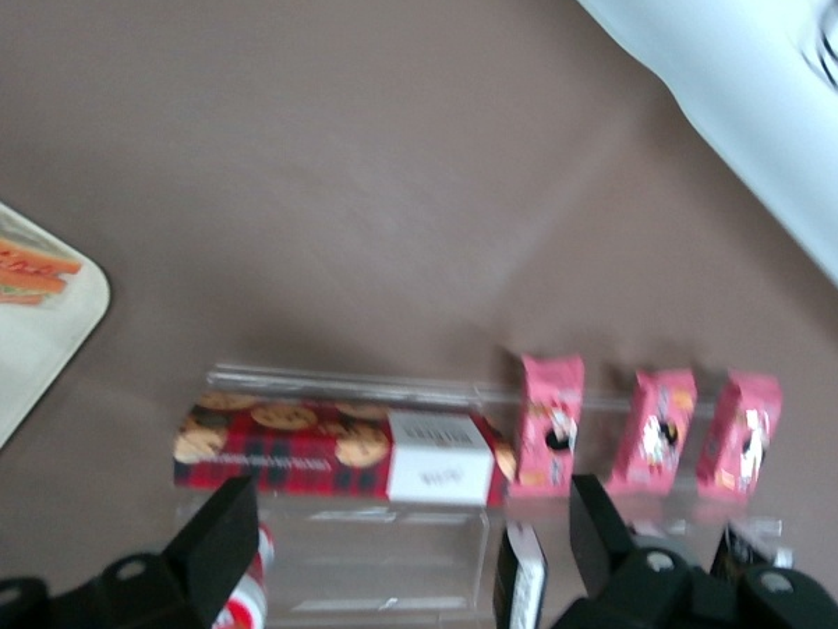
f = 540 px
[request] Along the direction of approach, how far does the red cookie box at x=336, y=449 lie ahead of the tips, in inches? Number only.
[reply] 8.2
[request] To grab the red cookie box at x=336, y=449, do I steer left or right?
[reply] left
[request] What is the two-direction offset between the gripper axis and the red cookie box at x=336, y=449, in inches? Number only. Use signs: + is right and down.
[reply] (-2.8, 3.2)
